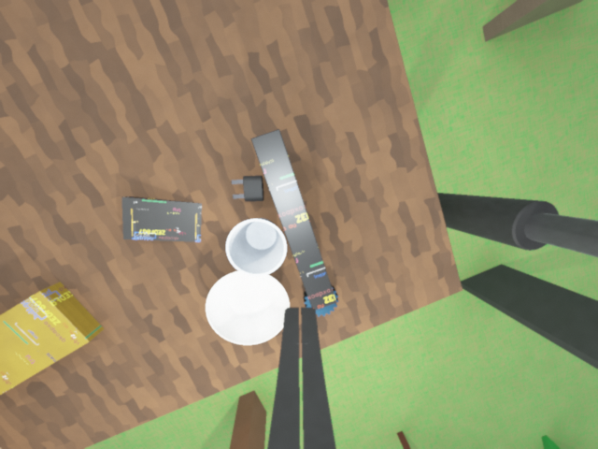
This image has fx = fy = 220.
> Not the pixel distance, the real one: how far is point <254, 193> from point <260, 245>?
90 millimeters
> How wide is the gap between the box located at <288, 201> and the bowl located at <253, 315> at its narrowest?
35 millimeters
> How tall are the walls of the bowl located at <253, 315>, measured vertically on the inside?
27 millimeters
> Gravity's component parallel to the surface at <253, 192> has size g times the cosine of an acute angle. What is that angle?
90 deg
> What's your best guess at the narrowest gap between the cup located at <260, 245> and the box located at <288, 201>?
4 millimeters
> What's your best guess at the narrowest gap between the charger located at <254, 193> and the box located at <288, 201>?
9 millimeters
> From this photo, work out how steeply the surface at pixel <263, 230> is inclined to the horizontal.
0 deg
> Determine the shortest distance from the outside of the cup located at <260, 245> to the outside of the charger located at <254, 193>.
26 millimeters
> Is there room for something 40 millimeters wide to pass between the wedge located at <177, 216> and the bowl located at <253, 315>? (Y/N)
Y
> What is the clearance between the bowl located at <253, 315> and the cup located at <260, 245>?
17 millimeters
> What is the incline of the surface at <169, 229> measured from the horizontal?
10 deg
